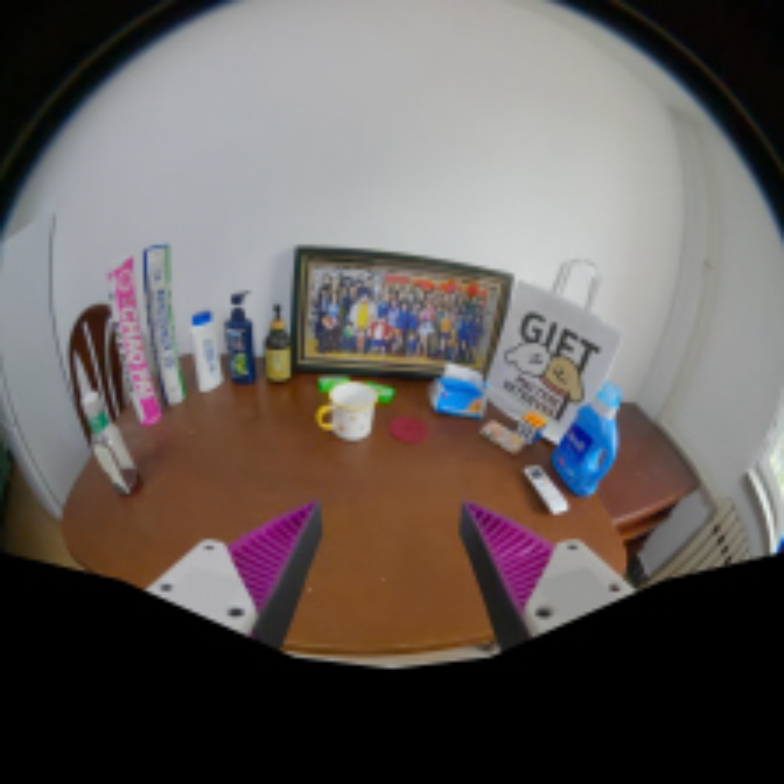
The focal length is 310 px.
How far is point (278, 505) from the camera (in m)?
0.459
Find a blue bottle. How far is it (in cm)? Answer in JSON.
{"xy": [586, 453], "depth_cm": 53.6}
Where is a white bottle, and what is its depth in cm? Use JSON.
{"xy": [204, 337], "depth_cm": 62.2}
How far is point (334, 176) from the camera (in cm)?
63.8
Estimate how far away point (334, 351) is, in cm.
82.4
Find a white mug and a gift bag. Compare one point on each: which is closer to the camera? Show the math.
White mug: pixel (351, 407), depth ≈ 57.6 cm
Gift bag: pixel (554, 355), depth ≈ 65.5 cm
Compare the depths: 57.6 < 65.5
Closer to the camera: white mug
